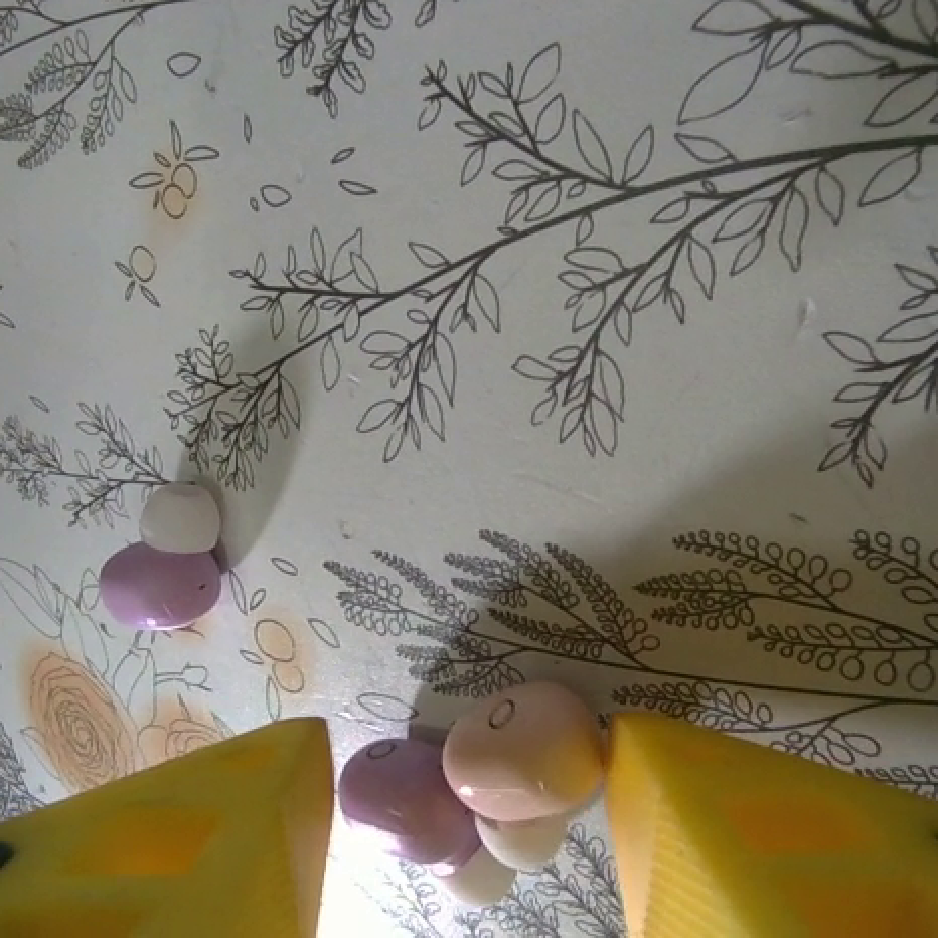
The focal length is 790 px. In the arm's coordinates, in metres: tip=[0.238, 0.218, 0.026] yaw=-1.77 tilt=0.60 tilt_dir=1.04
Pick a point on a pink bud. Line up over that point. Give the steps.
Pink bud: pixel (526, 749)
Where the gripper would land: (483, 740)
Gap right in the image ≈ 0.005 m
Gap up in the image ≈ 0.000 m
Image right, in the arm's axes = (cos(yaw), sin(yaw)) = (cos(-1.77), sin(-1.77)) = (-0.198, -0.980)
Image up, in the arm's axes = (-sin(yaw), cos(yaw)) = (0.980, -0.198)
Move = gap right × image right + gap up × image up = 0.005 × (-0.198, -0.980) + 0.000 × (0.980, -0.198) = (-0.001, -0.005) m
Goal = tip + move = (0.238, 0.218) + (-0.001, -0.005) = (0.237, 0.213) m
Distance to move = √((-0.001)² + (-0.005)²) = 0.005 m
Lined up already (within 0.02 m)? 0.005 < 0.02, so yes
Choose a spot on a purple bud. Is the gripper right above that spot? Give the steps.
Purple bud: pixel (399, 798)
Where the gripper would land: (483, 740)
Gap right in the image ≈ -0.014 m
Gap up in the image ≈ -0.013 m
Image right, in the arm's axes = (cos(yaw), sin(yaw)) = (cos(-1.77), sin(-1.77)) = (-0.198, -0.980)
Image up, in the arm's axes = (-sin(yaw), cos(yaw)) = (0.980, -0.198)
Move = gap right × image right + gap up × image up = -0.014 × (-0.198, -0.980) + (-0.013) × (0.980, -0.198) = (-0.010, 0.016) m
Goal = tip + move = (0.238, 0.218) + (-0.010, 0.016) = (0.228, 0.234) m
Distance to move = √((-0.010)² + 0.016²) = 0.019 m
Lined up (within 0.02 m)? 0.019 < 0.02, so yes
